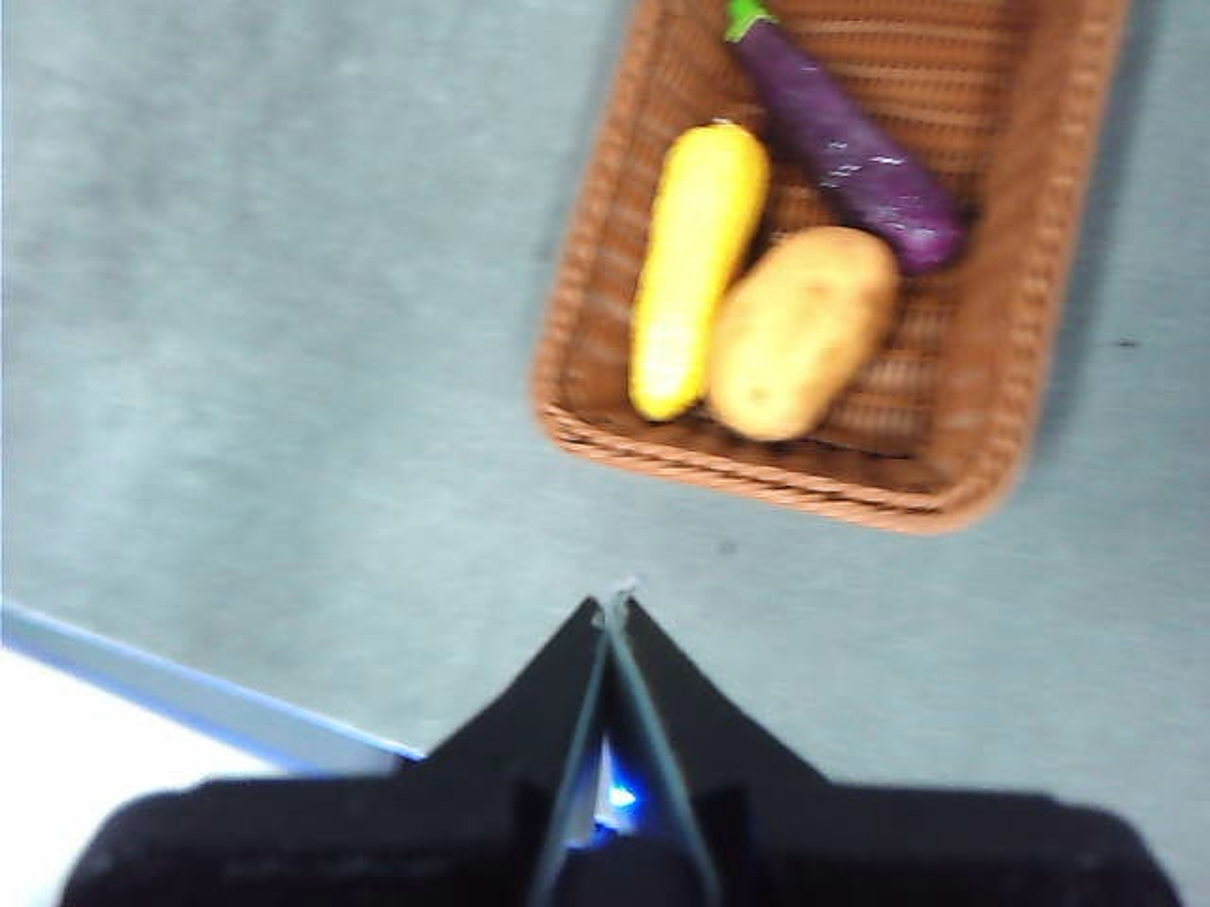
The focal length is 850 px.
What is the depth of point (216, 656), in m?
0.442
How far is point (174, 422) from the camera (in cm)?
47.8
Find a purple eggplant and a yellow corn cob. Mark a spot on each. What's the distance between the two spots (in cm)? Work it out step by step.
Purple eggplant: at (880, 188), depth ≈ 33.9 cm
Yellow corn cob: at (711, 193), depth ≈ 35.9 cm
Offset across the image ≈ 6.5 cm
Depth offset = 35.9 − 33.9 = 2.0 cm
Total distance = √(offset across the image² + depth offset²) = √(6.5² + 2.0²) = 6.8 cm
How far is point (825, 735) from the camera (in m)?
0.359
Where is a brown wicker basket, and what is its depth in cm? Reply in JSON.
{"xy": [989, 85], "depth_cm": 38.3}
